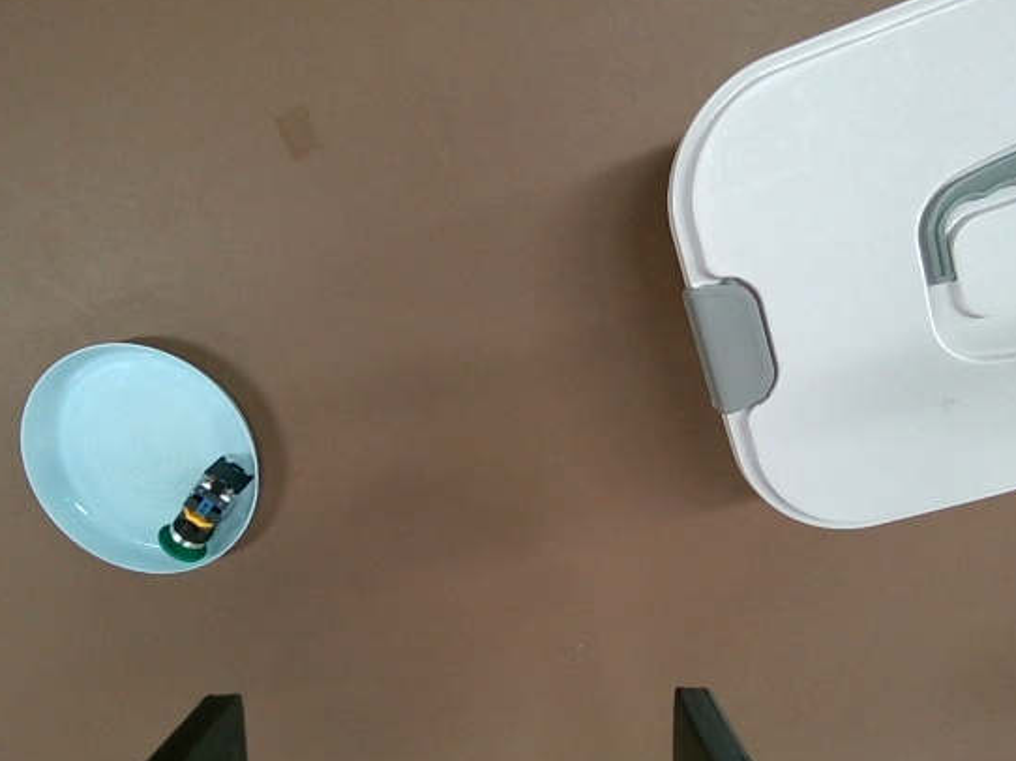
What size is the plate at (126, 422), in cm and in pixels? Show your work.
Actual size ≈ 18.7 cm
Edge pixels: (26, 402), (251, 514)
Size in the image = √((251 - 26)² + (514 - 402)²) = 251 px
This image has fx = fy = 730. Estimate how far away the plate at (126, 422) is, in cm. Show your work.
Distance = focal length · actual size / size in the image = 730 · 18.7 / 251 = 54.4 cm
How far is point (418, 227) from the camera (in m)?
0.496
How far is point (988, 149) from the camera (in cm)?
31.9
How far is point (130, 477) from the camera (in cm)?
56.7
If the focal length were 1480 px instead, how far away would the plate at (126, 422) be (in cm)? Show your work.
Distance = focal length · actual size / size in the image = 1480 · 18.7 / 251 = 110.3 cm
